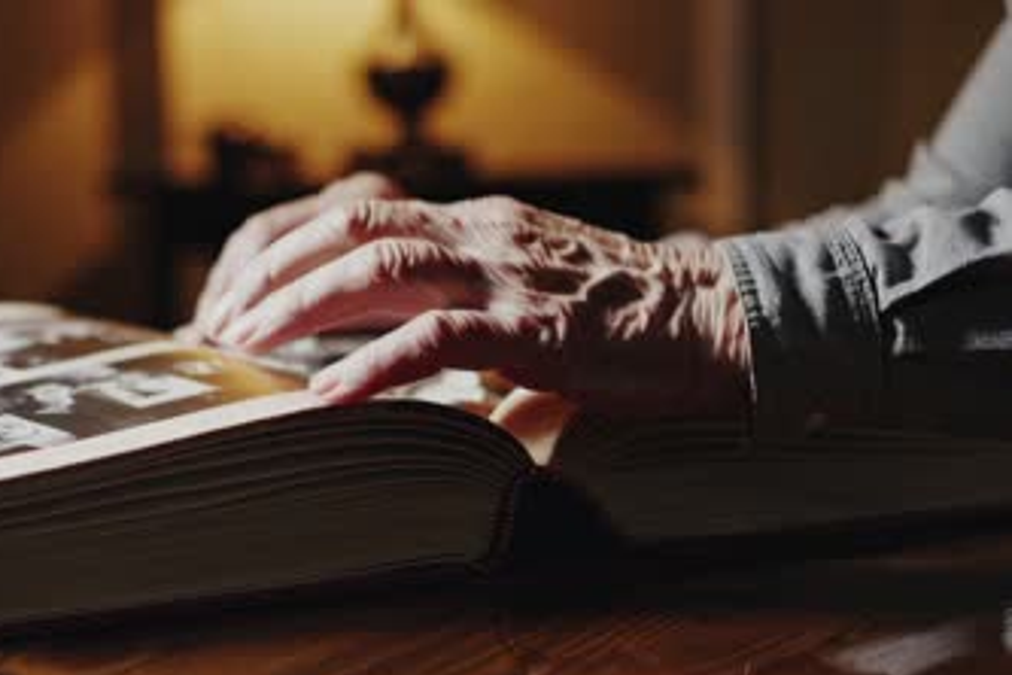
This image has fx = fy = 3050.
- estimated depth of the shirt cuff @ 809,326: 114.8 cm
